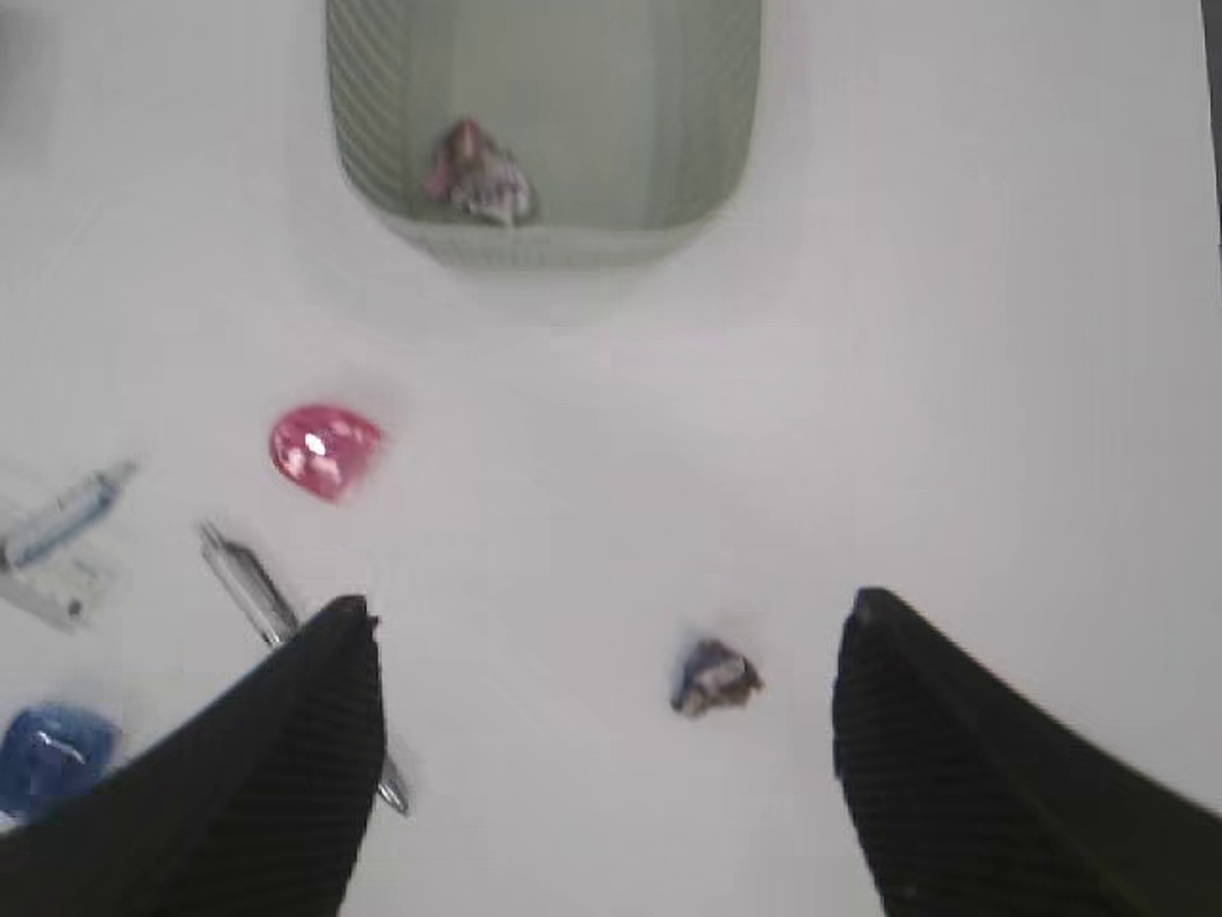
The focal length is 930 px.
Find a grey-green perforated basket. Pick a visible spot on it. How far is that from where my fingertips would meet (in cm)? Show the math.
Where the fingertips would meet: at (606, 619), depth ≈ 12.1 cm
Grey-green perforated basket: at (401, 115), depth ≈ 41.2 cm
Forward = object depth - fingertip depth = 41.2 - 12.1 = 29.1 cm
Right of the fingertips ≈ -9.2 cm
Down from the fingertips ≈ -16.0 cm
Total distance = √(forward² + right² + down²) = √(29.1² + (-9.2)² + (-16.0)²) = 34.5 cm
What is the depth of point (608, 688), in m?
0.397
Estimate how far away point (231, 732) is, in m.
0.084
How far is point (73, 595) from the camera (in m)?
0.378
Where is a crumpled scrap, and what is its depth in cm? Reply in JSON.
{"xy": [482, 172], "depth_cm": 40.9}
